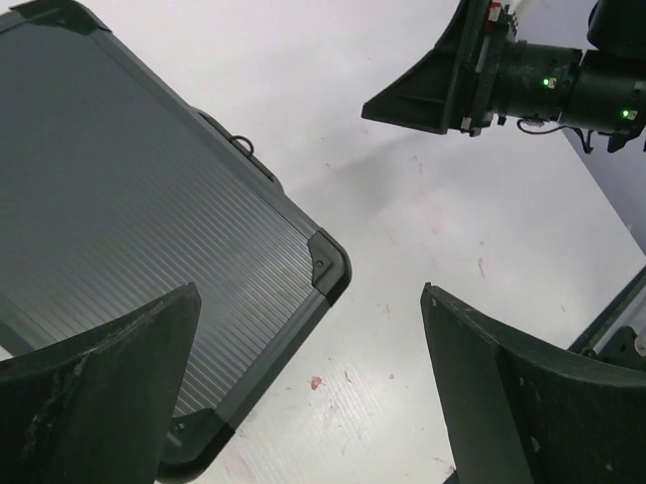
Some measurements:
Q1. How far is pixel 360,197 from me, looking through this camera?
A1. Approximately 480 mm.

Q2. How far is pixel 611,106 from pixel 575,357?
A2. Around 286 mm.

Q3. Please estimate how far pixel 611,294 lies from pixel 388,467.
A3. About 454 mm, straight-line.

Q4. Of the two, pixel 388,467 and pixel 93,337, which one is farther back?
A4. Pixel 388,467, by depth.

Q5. depth from camera for pixel 397,132
A5. About 537 mm from the camera.

Q6. which one is more distant pixel 611,294 or pixel 611,106
A6. Pixel 611,294 is deeper.

Q7. In three-dimensional space, how far apart are pixel 397,132 and pixel 93,337?
A7. I get 500 mm.

Q8. For this image, determine the depth of pixel 575,357.
A8. Approximately 82 mm.

